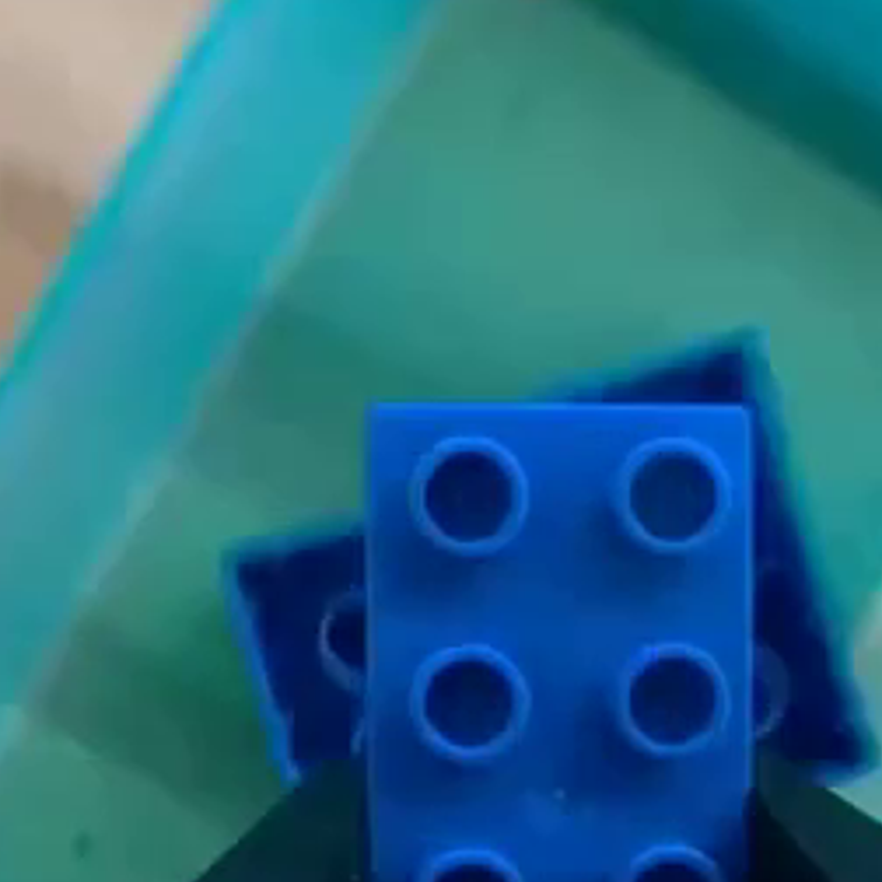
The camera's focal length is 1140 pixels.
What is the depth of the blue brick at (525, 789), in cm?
9.0
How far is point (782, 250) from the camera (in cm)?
18.0
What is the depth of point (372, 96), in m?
0.172
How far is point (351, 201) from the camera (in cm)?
17.2
